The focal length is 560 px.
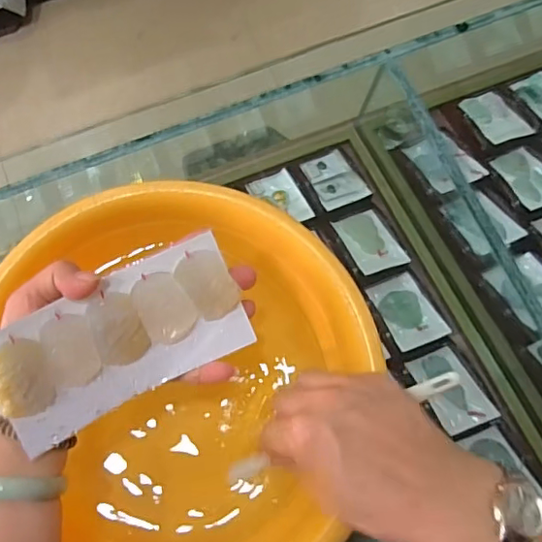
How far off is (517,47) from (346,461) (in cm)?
62.8

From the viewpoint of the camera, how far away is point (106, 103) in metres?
1.53

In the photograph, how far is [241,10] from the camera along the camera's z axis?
1.60 metres

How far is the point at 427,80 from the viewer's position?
0.69 meters

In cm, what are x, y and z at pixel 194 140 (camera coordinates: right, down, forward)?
(-9.7, -15.7, 64.8)

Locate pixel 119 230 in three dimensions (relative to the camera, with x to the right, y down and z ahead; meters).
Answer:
(-0.121, -0.033, 0.419)

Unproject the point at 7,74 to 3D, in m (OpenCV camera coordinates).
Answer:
(-0.781, -0.580, 1.511)

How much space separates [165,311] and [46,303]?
0.07m

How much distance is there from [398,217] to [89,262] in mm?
360

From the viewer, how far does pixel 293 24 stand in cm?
157.4

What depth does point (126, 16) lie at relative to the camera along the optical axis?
1.57 metres

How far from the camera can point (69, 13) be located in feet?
5.10

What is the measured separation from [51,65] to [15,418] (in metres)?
1.50

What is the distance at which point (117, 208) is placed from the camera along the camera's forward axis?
406 millimetres

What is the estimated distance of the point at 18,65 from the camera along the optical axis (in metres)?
1.52

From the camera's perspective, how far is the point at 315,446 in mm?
306

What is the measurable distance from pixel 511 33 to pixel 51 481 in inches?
28.36

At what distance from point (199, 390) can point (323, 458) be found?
17.0cm
